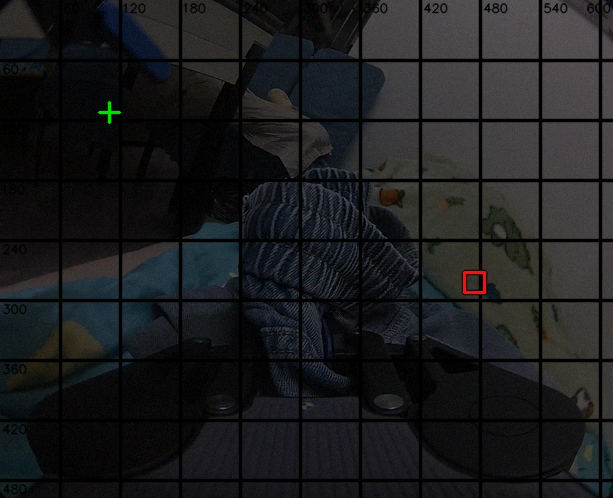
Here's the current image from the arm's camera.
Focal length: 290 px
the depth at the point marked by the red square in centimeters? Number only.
48.2
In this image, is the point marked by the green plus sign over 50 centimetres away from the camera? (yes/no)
Yes.
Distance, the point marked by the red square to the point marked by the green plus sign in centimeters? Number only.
123.8
